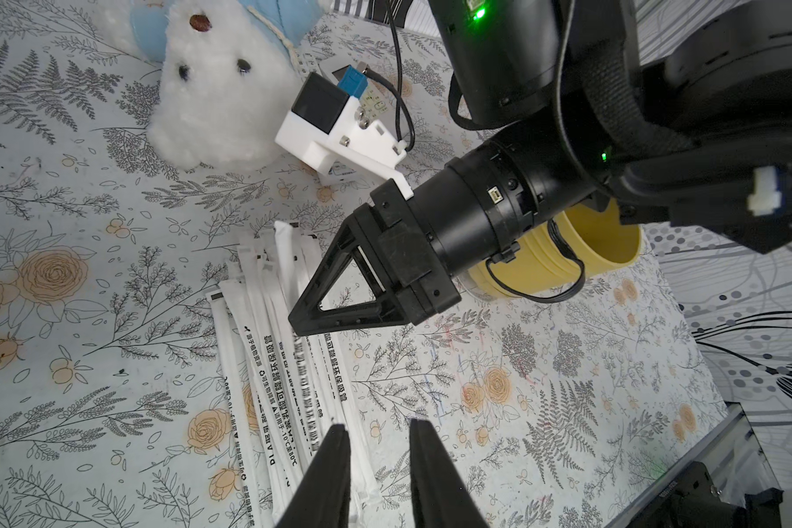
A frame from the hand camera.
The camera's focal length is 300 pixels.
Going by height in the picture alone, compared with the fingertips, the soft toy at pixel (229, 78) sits higher.
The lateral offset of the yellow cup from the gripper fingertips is 23.5 centimeters to the right.
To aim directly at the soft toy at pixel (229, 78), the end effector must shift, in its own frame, up.
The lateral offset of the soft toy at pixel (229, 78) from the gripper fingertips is 11.5 centimeters to the left.
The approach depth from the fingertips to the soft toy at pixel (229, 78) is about 20.6 centimeters.
